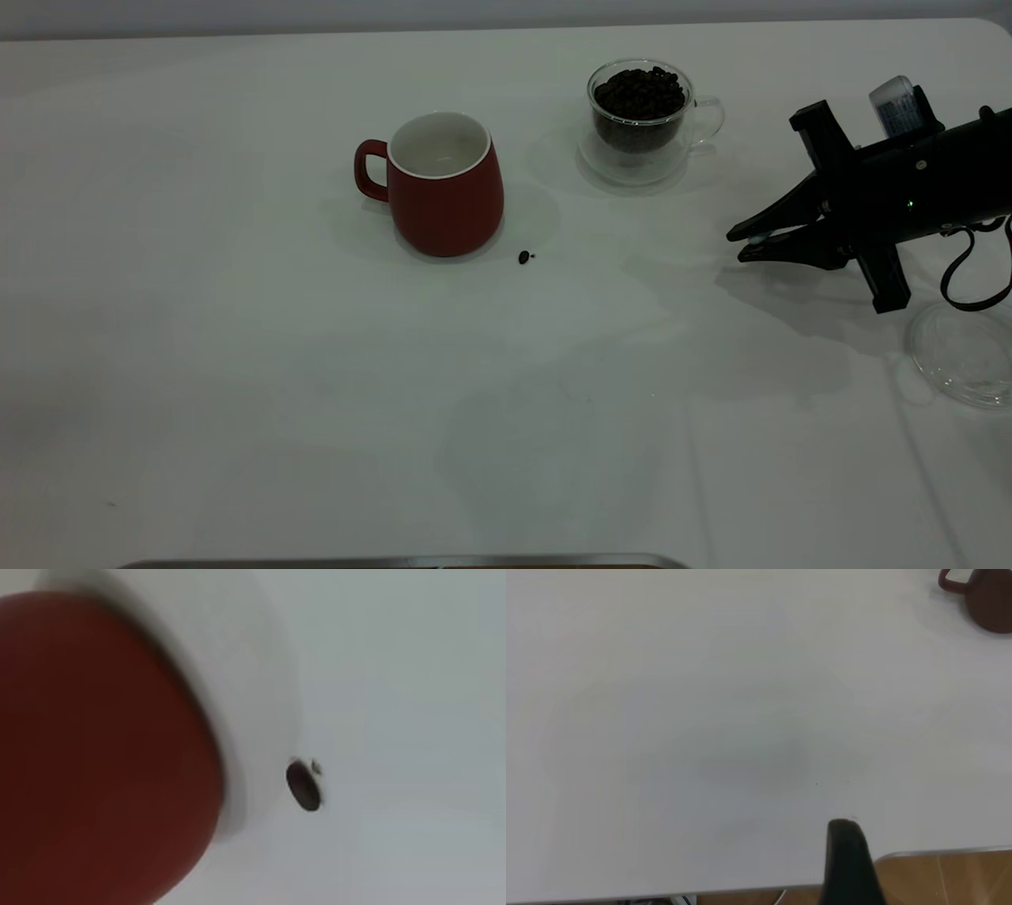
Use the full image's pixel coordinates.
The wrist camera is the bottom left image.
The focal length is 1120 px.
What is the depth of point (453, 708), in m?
0.225
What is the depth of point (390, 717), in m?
0.242
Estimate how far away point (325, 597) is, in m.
0.237
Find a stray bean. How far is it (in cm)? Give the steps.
Pixel: (305, 786)
Opposite edges: (292, 763), (315, 809)
Apparent size = √((315 − 292)² + (809 − 763)²) = 51 px
Real size ≈ 1.4 cm
Depth = focal length × real size ÷ apparent size = 1120 × 1.4 ÷ 51 = 30.7 cm
